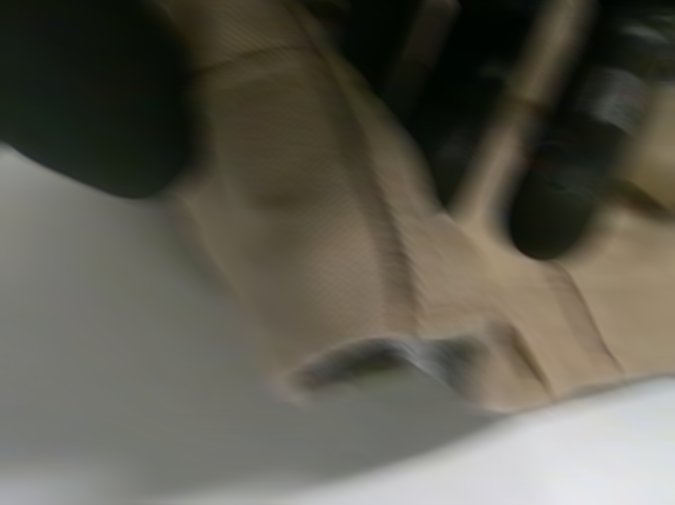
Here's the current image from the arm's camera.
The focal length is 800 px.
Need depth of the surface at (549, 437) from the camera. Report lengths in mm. 424 mm
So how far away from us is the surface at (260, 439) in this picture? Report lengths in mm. 340 mm
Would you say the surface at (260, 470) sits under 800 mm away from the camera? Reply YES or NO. YES
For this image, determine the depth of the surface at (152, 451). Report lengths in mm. 313 mm
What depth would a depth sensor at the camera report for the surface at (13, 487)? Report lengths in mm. 283 mm
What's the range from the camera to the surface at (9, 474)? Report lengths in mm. 284 mm
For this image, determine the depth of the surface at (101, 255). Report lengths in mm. 331 mm
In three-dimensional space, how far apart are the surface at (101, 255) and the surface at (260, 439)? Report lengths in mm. 104 mm
